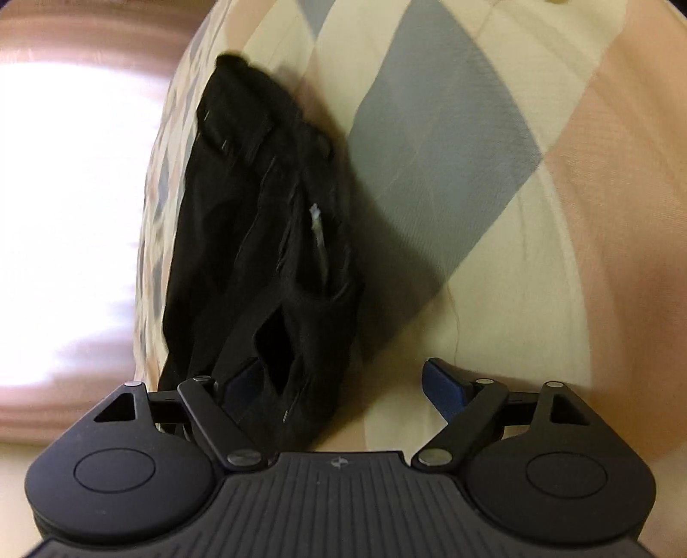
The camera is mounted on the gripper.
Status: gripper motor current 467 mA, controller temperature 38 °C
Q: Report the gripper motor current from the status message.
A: 467 mA
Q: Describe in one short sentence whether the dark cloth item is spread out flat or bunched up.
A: The dark cloth item is bunched up in a long, crumpled heap.
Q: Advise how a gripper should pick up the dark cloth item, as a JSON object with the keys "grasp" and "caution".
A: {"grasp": "pinch a raised fold of the dark cloth and lift slowly", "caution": "avoid catching the patterned fabric underneath"}
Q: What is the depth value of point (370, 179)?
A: approx. 16.0 cm
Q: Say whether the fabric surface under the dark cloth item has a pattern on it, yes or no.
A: Yes, it's patterned.
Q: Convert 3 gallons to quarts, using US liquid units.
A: 12 quarts
